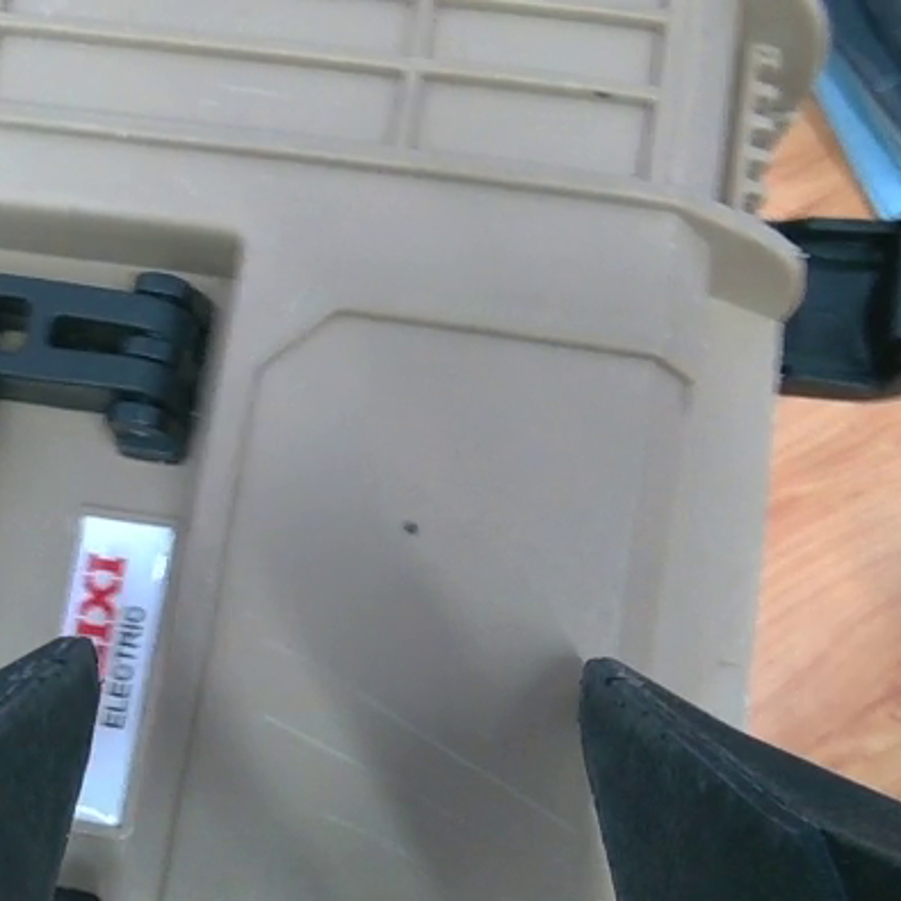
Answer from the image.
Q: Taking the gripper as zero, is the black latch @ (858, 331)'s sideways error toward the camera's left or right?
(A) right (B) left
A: (A) right
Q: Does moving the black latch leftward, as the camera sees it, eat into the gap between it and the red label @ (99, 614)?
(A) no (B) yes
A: (B) yes
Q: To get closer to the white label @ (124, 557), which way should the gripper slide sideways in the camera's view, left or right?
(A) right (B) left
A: (B) left
